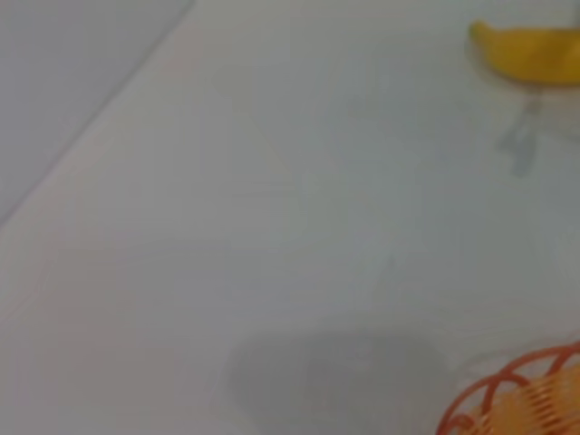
depth reading for the point at (165,288): 34 centimeters
depth reading for the point at (575,35): 39 centimeters
depth reading for the point at (251,249): 35 centimeters
depth reading for the point at (427,365): 28 centimeters
depth reading for the point at (199,100): 46 centimeters
depth reading for the point at (345,236): 34 centimeters
the point at (345,236) to the point at (575,35) straight line: 22 centimeters
the point at (177,24) distance from lens: 52 centimeters
